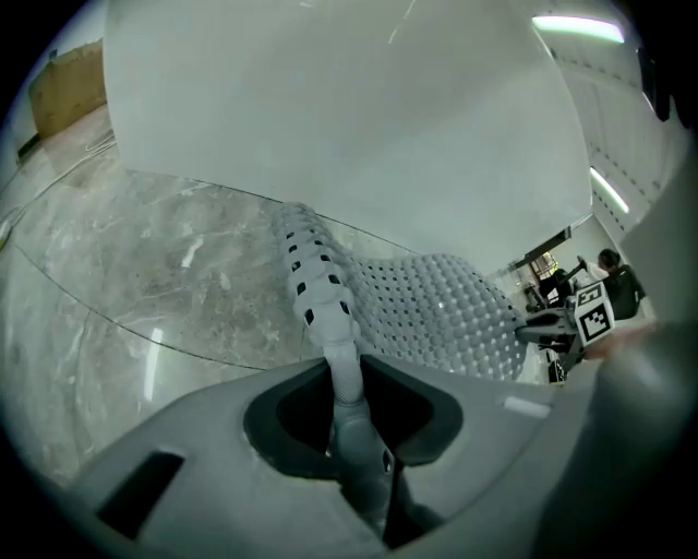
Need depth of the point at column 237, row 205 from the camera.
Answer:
Roughly 30.2 centimetres.
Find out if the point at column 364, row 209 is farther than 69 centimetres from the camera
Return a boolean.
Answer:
False
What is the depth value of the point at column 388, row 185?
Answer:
The point at column 388, row 185 sits about 32.2 centimetres away.
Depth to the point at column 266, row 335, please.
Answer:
It's roughly 23.3 centimetres from the lens.
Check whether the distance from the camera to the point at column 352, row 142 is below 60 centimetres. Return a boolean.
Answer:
True
